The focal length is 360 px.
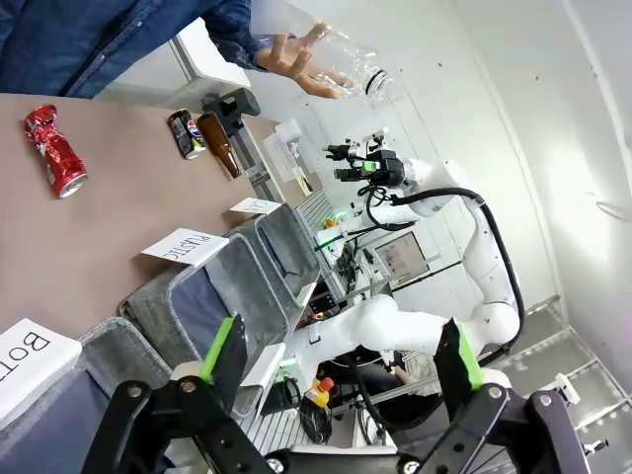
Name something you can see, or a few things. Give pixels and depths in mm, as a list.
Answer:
- red can [57, 163]: 380 mm

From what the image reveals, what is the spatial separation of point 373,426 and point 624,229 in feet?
7.873

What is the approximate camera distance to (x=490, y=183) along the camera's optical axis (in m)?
3.296

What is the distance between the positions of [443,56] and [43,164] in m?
3.547

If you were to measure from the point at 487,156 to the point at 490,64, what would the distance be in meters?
0.927

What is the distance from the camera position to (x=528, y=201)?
323.9 centimetres

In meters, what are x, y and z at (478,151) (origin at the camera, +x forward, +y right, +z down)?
(3.233, 1.611, -0.900)

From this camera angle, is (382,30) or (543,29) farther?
(382,30)

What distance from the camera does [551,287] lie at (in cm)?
345.1

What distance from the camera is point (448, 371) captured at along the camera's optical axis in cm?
11.7

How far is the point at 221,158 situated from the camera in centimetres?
93.6

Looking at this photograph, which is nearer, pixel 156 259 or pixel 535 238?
pixel 156 259

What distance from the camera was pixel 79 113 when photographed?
1.613ft

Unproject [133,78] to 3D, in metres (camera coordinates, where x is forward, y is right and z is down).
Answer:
(1.980, -1.201, -1.079)

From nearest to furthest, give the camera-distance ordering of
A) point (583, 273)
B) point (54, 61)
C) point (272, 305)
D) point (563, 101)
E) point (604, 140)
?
point (54, 61) < point (272, 305) < point (604, 140) < point (563, 101) < point (583, 273)

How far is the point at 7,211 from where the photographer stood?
1.037 ft

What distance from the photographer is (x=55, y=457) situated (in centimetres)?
25.4

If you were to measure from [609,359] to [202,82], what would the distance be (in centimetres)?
410.1
